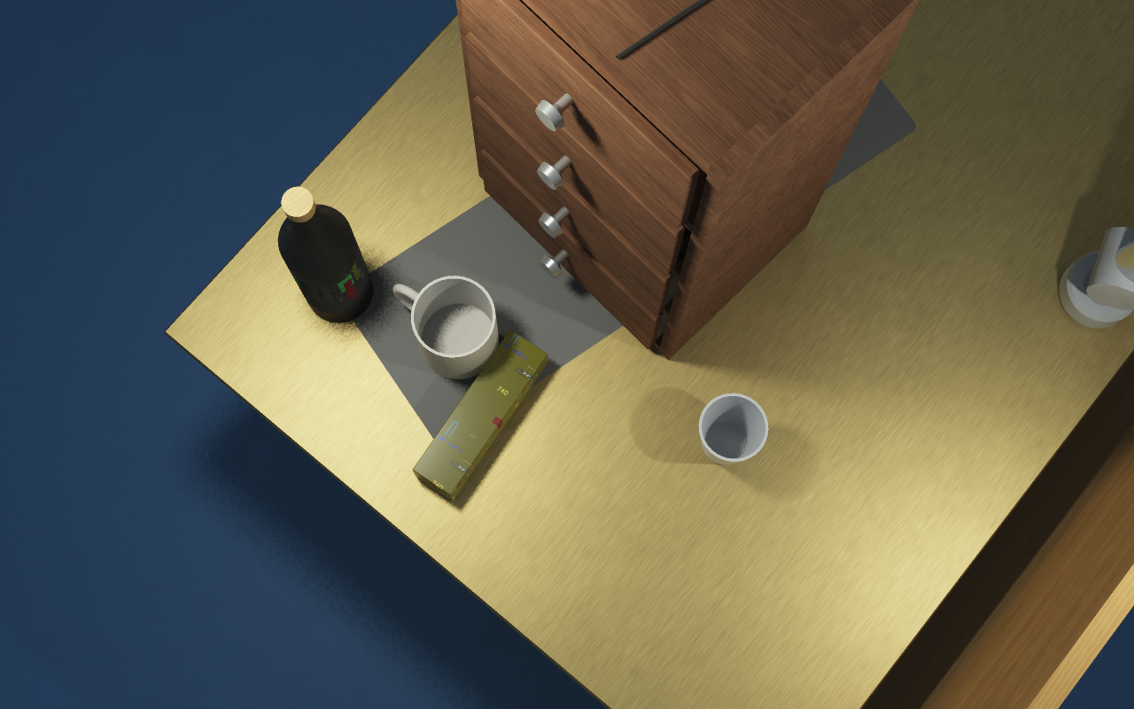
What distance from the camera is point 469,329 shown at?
174.8 cm

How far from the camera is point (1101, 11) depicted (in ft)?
6.076

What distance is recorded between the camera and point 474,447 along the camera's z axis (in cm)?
167.9

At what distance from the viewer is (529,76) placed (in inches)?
52.17

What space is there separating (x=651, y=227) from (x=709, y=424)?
0.395m

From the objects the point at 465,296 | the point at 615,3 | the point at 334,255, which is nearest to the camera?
the point at 615,3

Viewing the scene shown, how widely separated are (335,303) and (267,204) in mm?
803

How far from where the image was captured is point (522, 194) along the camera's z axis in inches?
65.00

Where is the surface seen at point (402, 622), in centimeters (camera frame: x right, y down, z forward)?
(-24.0, 39.2, 227.7)

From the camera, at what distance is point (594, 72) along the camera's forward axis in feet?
4.012

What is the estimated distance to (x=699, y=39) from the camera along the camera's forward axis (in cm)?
121.2

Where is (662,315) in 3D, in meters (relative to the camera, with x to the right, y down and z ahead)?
(0.099, -0.041, 1.619)

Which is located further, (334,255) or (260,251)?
(260,251)

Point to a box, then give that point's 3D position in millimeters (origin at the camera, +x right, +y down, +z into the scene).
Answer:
(480, 415), at (-94, 66, 1688)

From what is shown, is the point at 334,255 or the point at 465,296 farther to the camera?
the point at 465,296

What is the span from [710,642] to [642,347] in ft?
1.090

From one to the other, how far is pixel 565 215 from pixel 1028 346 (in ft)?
1.878

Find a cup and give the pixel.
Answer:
[733,428]

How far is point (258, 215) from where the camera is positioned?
2.424 meters
